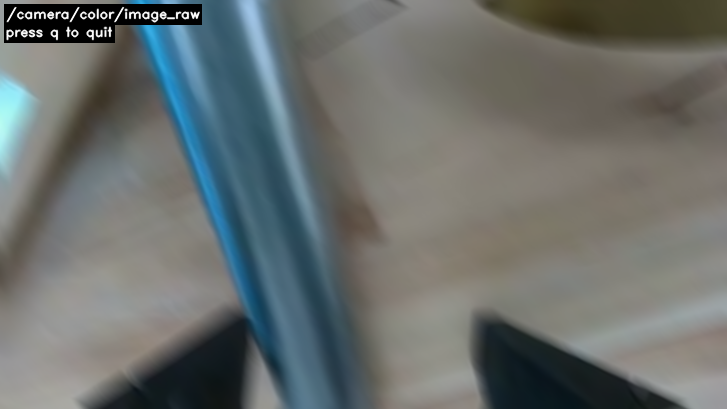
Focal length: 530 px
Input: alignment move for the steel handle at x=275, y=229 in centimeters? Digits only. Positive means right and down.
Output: [-1.6, -3.1]
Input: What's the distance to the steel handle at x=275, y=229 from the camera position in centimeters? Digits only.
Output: 8.0
